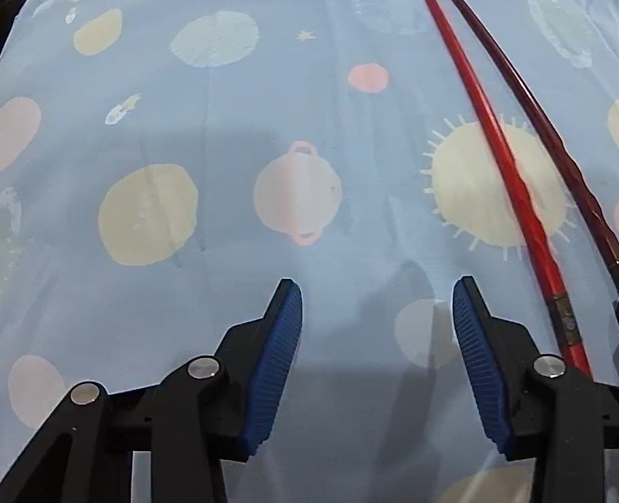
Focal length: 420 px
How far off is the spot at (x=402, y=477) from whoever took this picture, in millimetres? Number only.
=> 121
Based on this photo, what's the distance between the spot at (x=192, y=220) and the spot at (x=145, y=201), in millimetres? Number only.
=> 25
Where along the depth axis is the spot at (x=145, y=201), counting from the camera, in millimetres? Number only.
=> 167
